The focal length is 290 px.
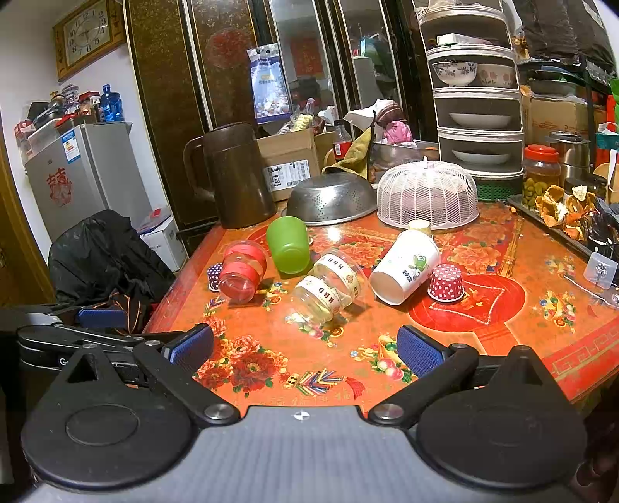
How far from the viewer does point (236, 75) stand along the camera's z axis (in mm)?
1031

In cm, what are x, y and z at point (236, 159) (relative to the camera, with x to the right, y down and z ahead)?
(-16.0, -22.9, 63.5)

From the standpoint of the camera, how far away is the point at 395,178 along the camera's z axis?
1.669 ft

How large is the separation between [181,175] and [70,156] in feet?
2.069

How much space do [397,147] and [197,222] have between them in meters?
0.987

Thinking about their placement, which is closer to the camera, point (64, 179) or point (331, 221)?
point (331, 221)

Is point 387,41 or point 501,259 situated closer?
point 501,259

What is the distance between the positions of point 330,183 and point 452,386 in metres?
0.614

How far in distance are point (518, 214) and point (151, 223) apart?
4.926ft

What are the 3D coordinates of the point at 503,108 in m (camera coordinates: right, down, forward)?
(0.431, -0.324, 0.453)

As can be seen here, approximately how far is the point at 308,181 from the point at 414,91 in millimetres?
861

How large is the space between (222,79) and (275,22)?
1.145ft

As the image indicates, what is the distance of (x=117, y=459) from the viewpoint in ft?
0.111

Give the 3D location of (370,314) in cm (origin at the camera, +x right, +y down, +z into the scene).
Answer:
(7.9, 6.8, 33.5)

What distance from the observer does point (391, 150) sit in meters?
0.743

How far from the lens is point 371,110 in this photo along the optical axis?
2.416 ft

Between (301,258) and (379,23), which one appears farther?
(379,23)

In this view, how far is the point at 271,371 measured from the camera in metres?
0.287

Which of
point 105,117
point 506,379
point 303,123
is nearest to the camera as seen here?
point 506,379

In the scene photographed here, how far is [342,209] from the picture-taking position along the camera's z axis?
0.606 metres

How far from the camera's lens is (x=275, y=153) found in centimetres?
75.8

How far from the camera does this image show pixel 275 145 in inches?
29.48

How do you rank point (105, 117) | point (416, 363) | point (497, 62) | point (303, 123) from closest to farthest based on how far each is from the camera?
point (416, 363)
point (497, 62)
point (303, 123)
point (105, 117)
